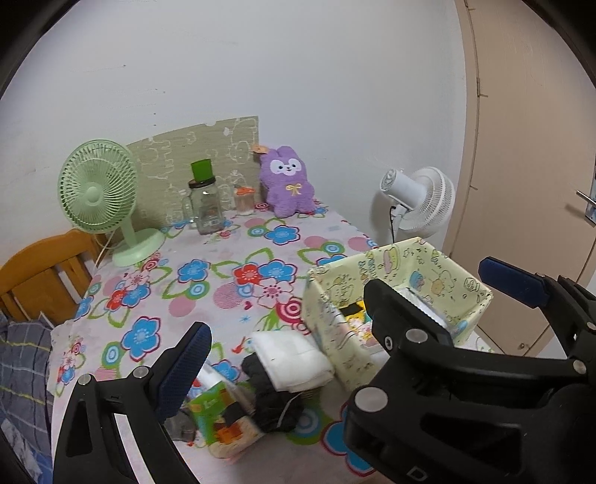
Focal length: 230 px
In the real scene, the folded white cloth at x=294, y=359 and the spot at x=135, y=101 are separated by seventy-four centimetres, point to point.
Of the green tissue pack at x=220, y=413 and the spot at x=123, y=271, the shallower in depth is the green tissue pack at x=220, y=413.
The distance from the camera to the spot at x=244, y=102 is fifty-four centimetres.
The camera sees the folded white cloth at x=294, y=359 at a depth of twenty-four centimetres.
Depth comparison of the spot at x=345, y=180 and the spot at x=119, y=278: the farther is the spot at x=345, y=180.
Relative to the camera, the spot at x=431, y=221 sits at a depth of sixty-eight centimetres.
